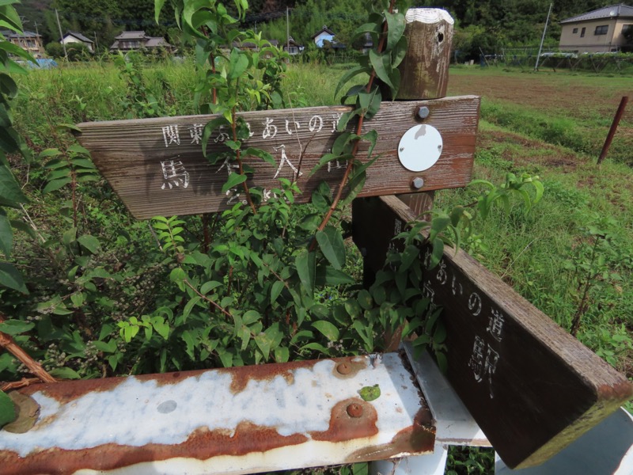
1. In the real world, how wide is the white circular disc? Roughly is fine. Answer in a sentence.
From the image, the width of the white circular disc is estimated at 7 cm.
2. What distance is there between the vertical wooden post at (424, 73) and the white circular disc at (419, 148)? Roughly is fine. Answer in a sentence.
Taking depth into account, the vertical wooden post at (424, 73) and the white circular disc at (419, 148) are 13 cm apart.
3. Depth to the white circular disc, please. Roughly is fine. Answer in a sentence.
Judging by eye, the white circular disc is 81 cm from the camera.
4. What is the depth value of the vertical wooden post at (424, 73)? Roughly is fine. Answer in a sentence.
The camera sees the vertical wooden post at (424, 73) at a depth of 76 cm.
